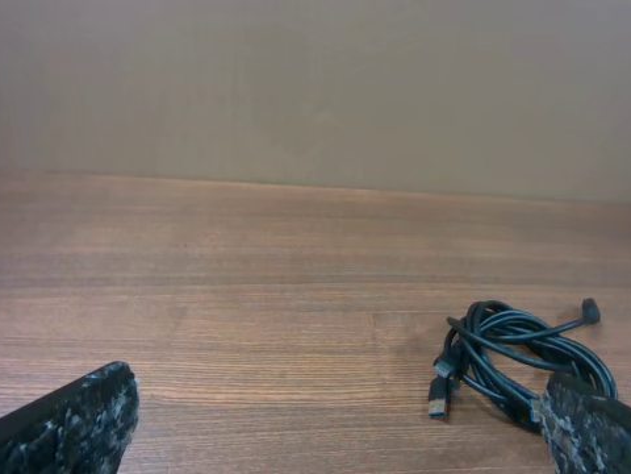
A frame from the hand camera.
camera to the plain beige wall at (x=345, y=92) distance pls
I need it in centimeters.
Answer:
56.2cm
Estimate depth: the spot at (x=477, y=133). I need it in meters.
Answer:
0.591m
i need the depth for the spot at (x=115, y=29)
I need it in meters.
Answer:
0.522m
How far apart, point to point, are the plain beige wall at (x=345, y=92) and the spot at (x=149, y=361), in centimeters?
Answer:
40.4cm
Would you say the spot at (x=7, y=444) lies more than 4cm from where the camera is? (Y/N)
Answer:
Y
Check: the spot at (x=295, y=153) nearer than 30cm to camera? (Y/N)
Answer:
N
